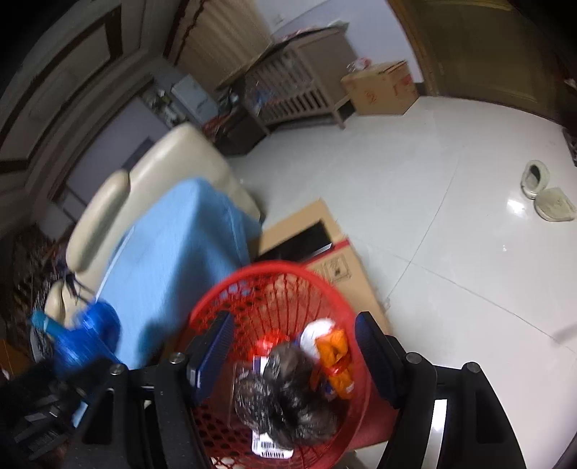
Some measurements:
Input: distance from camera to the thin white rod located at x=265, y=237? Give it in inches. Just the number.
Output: Not in view.
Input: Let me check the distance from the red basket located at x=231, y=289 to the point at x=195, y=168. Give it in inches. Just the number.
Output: 30.6
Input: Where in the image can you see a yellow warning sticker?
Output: Not in view.
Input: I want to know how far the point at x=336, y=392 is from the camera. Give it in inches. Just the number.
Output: 7.0
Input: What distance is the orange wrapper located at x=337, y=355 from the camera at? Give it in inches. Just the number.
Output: 6.9
